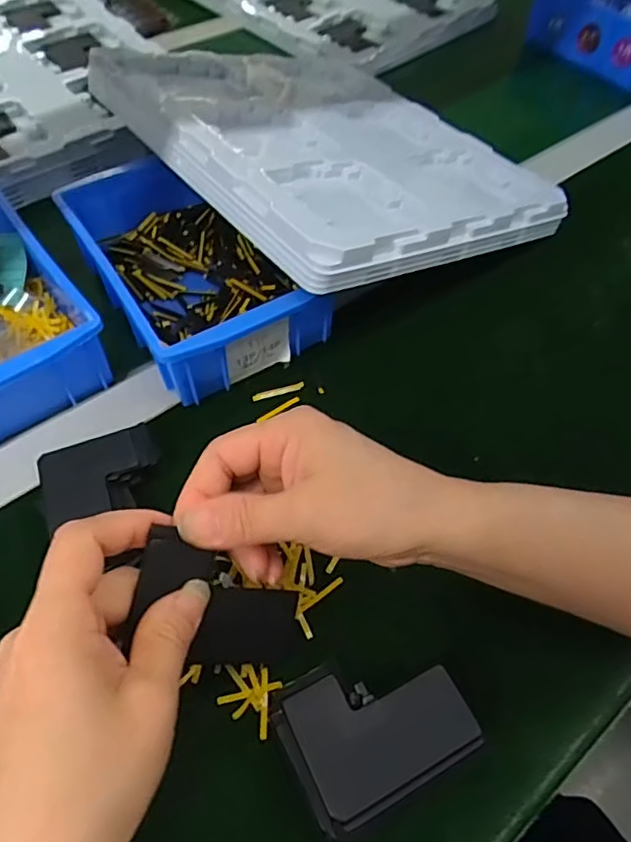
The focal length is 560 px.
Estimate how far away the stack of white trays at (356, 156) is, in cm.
48.5
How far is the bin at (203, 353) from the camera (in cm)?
41.2
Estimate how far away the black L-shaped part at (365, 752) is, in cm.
26.2
